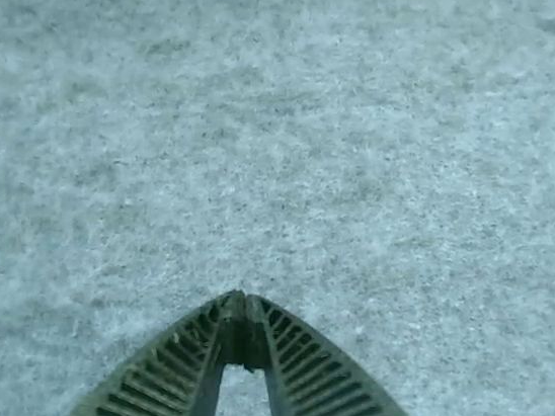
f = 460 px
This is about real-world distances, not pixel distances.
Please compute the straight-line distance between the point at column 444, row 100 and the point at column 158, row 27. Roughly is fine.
Around 125 mm.

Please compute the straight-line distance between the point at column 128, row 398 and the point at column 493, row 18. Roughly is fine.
Around 219 mm.

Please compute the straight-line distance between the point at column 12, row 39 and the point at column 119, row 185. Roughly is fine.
Around 83 mm.

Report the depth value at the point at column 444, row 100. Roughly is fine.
Close to 193 mm.

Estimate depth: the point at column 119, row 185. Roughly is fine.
Estimated at 170 mm.

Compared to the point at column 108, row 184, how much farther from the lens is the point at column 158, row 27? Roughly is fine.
It's 29 mm deeper.

